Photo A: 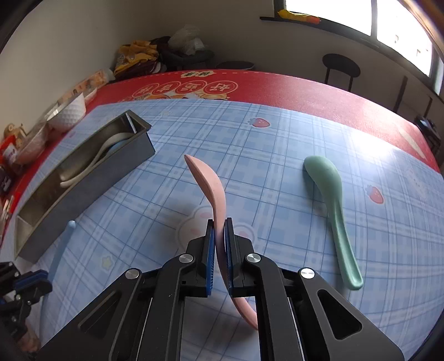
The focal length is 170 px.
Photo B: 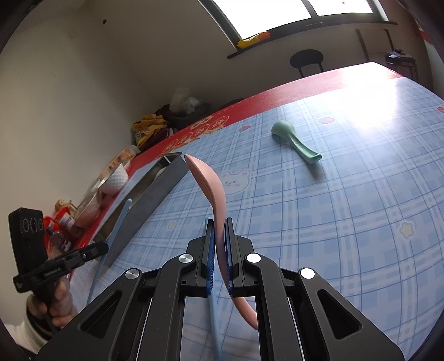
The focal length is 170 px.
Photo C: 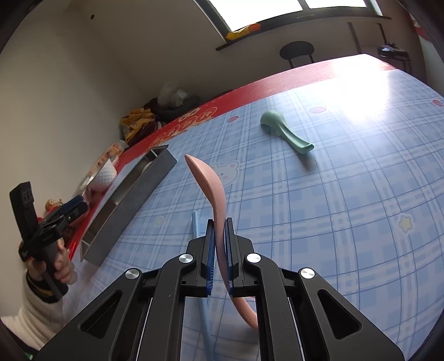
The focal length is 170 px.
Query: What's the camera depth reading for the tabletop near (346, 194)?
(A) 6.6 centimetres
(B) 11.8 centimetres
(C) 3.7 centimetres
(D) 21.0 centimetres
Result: (B) 11.8 centimetres
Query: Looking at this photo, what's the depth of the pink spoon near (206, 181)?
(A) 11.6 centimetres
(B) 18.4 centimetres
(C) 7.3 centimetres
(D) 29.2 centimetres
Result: (A) 11.6 centimetres
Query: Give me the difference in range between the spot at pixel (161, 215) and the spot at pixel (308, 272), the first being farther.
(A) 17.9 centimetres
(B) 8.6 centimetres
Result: (A) 17.9 centimetres
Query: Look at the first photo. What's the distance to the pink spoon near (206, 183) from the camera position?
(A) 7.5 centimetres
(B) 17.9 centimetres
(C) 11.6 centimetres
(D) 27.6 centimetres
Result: (C) 11.6 centimetres
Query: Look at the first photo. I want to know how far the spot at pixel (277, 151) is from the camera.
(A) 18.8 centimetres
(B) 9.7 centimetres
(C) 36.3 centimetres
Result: (A) 18.8 centimetres
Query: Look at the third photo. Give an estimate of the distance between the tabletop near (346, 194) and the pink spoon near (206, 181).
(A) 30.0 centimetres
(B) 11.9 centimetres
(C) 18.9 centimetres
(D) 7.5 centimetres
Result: (B) 11.9 centimetres
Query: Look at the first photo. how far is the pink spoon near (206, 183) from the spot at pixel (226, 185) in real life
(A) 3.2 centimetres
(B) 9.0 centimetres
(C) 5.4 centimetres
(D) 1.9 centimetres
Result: (C) 5.4 centimetres
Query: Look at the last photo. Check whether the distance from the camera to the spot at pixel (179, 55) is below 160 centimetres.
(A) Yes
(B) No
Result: (A) Yes
